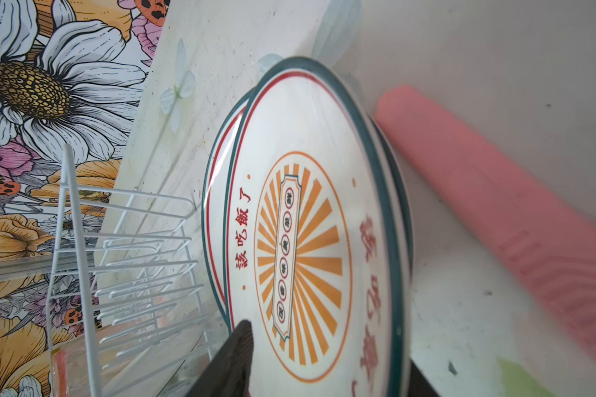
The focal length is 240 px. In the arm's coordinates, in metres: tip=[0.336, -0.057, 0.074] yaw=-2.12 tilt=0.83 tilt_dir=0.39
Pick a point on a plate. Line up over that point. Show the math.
Plate: pixel (317, 265)
Where the gripper would land: (342, 309)
Error right in the image ≈ -0.022 m
Error up in the image ≈ 0.013 m
Image right, in the arm's axes = (cos(yaw), sin(yaw)) = (cos(-2.12), sin(-2.12)) = (-0.522, -0.853)
Image up, in the arm's axes = (-sin(yaw), cos(yaw)) = (0.853, -0.522)
Move = error right × image right + error up × image up = -0.022 × (-0.522, -0.853) + 0.013 × (0.853, -0.522) = (0.023, 0.012) m
New position = tip + move = (0.336, -0.057) + (0.023, 0.012) = (0.359, -0.045) m
Length of the move = √(0.023² + 0.012²) = 0.026 m
Lined up before the move (within 0.02 m)? 0.026 ≥ 0.02, so no
